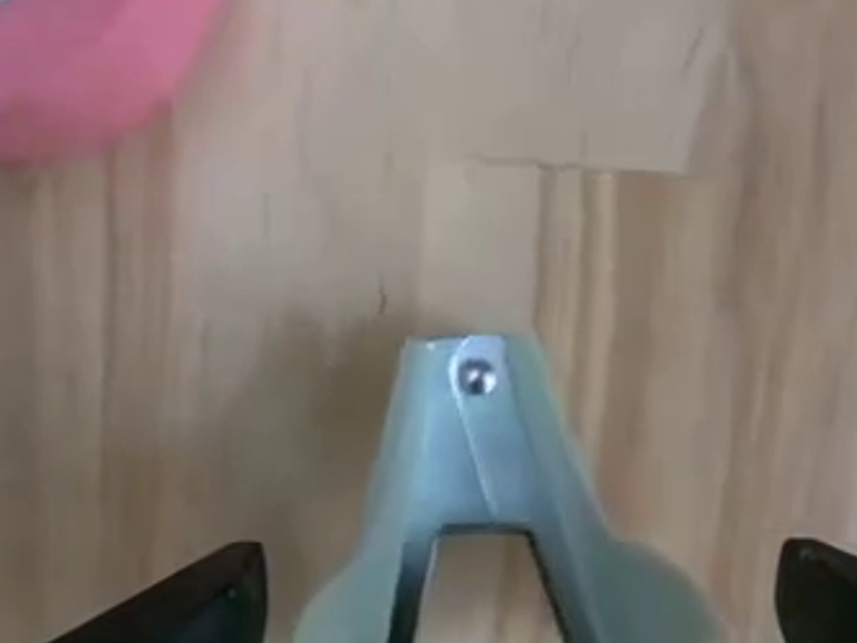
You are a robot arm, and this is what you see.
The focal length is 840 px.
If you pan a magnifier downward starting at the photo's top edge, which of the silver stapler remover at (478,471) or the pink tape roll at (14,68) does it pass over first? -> The pink tape roll.
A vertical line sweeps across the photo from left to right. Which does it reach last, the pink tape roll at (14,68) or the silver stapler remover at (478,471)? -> The silver stapler remover.
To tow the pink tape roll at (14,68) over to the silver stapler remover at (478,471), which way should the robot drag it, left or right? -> Right.
